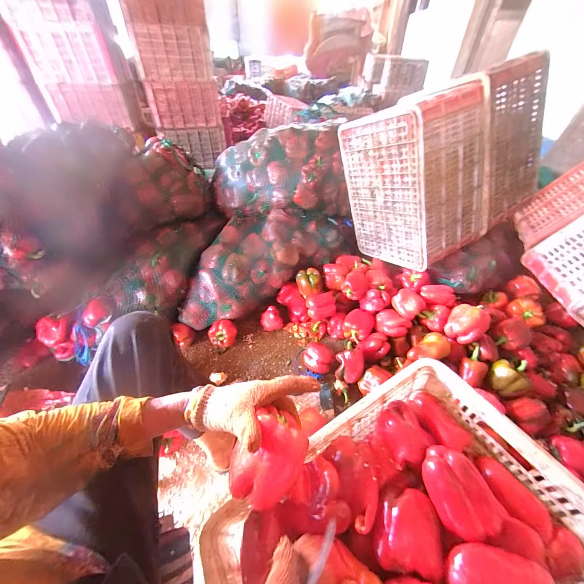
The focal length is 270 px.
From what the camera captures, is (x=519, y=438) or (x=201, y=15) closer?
(x=519, y=438)

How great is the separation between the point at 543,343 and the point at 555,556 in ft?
2.281

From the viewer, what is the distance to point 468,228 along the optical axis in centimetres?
97.6

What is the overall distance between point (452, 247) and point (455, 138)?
1.155 feet

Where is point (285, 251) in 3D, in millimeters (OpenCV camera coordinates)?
(-26, -153, 1038)

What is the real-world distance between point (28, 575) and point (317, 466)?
365 millimetres

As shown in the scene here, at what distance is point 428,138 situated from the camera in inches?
30.53

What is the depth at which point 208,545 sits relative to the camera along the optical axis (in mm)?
411

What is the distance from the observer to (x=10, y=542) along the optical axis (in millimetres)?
323

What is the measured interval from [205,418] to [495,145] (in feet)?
3.679

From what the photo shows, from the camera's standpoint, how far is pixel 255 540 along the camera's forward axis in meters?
0.441

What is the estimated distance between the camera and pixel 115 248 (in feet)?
3.543

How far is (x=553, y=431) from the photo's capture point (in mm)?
753

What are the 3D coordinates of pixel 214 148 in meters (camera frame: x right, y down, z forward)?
(-0.571, -1.063, 2.020)

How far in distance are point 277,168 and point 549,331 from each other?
3.792 feet

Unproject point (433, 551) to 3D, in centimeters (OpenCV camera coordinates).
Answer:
(20.8, 38.1, 40.1)

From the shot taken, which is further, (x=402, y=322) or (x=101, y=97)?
(x=101, y=97)

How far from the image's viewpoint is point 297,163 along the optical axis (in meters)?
1.094

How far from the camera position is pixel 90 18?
148.7cm

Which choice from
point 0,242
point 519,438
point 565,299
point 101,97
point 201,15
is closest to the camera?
point 519,438

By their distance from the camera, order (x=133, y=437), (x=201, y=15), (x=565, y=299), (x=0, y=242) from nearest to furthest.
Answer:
(x=133, y=437) < (x=0, y=242) < (x=565, y=299) < (x=201, y=15)

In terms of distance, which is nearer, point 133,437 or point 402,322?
point 133,437

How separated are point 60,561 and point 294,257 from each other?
881 mm
